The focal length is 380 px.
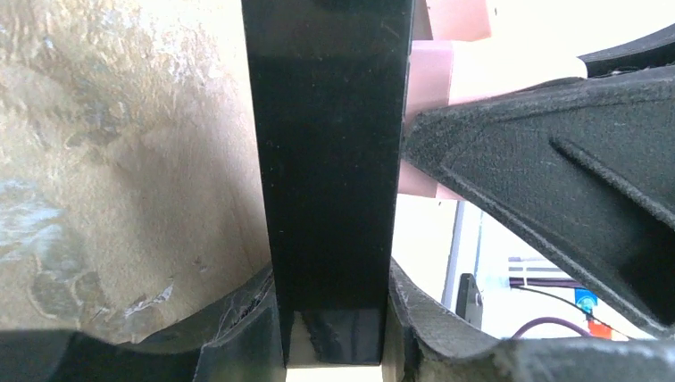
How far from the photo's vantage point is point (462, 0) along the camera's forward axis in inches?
7.52

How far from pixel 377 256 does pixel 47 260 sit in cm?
7.4

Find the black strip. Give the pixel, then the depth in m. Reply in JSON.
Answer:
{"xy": [329, 142], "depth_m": 0.079}

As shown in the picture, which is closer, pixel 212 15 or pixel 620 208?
pixel 620 208

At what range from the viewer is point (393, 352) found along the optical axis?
9.1 centimetres

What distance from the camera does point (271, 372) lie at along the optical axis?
3.78 inches

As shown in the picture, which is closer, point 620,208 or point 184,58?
point 620,208

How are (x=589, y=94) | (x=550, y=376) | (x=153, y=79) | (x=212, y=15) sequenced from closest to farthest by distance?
(x=550, y=376) → (x=589, y=94) → (x=153, y=79) → (x=212, y=15)

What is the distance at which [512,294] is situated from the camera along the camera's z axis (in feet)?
2.31

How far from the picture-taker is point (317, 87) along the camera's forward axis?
7.4cm

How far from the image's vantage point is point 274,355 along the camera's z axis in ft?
0.33

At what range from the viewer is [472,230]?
44.8cm

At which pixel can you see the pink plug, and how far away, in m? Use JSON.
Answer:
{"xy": [430, 78], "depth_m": 0.095}

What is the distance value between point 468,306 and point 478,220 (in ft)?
0.45

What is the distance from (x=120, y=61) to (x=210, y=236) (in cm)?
5.6

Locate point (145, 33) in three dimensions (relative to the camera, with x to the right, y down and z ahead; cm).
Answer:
(-5.4, -4.4, 11.1)

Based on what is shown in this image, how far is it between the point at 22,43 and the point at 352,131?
74mm

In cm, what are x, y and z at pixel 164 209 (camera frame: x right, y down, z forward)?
(-4.9, 0.5, 11.2)

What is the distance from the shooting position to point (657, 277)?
0.295ft
